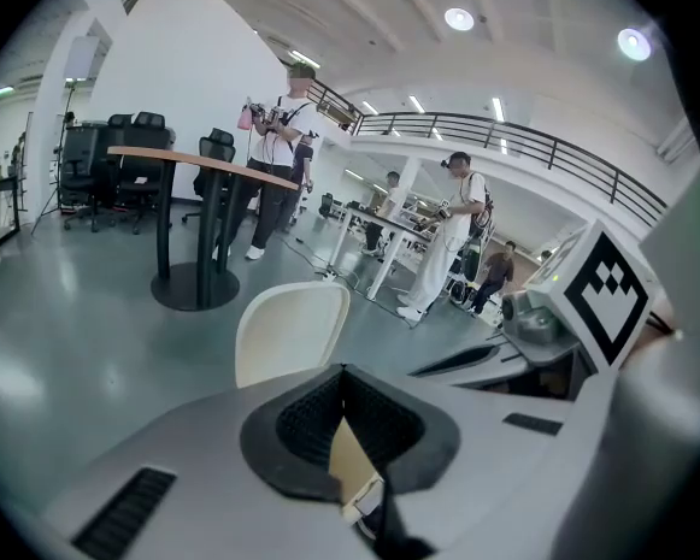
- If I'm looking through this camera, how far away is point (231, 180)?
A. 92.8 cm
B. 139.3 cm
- A
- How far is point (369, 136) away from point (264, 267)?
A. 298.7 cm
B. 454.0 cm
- B
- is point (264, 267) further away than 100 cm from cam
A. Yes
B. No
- A
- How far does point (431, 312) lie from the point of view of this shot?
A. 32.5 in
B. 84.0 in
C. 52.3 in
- B
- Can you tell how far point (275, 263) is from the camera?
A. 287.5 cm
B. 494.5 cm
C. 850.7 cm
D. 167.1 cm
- D
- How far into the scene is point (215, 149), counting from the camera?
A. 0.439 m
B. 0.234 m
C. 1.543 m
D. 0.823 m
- C
